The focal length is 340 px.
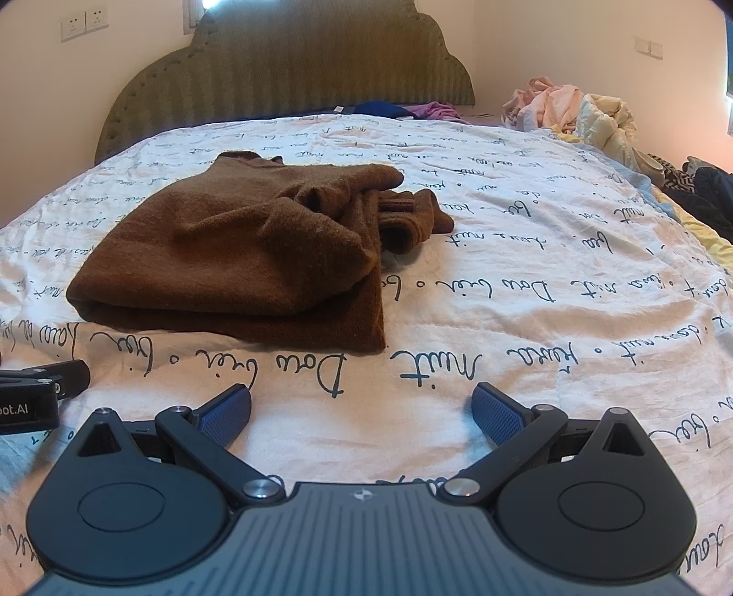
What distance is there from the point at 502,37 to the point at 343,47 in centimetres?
120.5

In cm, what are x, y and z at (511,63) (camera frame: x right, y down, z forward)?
(93.2, -153.1, 159.3)

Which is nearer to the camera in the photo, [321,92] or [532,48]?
[321,92]

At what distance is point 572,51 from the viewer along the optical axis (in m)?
1.265

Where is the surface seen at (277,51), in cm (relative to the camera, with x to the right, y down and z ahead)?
(-31.9, -96.5, 99.4)

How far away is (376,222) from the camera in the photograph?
196 millimetres

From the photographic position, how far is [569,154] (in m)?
0.489

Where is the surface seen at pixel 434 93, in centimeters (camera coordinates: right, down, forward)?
(41.0, -121.6, 164.6)

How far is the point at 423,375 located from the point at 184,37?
1.307m

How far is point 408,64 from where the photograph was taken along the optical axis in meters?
1.421

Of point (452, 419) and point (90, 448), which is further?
point (452, 419)

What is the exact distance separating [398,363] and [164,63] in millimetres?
1214

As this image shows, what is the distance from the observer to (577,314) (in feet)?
0.593

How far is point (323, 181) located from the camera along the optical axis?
0.207m

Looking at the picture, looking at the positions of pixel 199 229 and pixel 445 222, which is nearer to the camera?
pixel 199 229

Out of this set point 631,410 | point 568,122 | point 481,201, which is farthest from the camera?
point 568,122

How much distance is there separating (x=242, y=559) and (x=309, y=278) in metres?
0.129

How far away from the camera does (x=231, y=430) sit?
0.383ft

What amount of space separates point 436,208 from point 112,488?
265mm

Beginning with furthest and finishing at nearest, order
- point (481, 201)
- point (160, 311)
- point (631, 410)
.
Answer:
1. point (481, 201)
2. point (160, 311)
3. point (631, 410)

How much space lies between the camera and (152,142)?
1.832 ft

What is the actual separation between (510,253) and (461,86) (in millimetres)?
2093

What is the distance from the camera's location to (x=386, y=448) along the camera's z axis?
12.7 centimetres
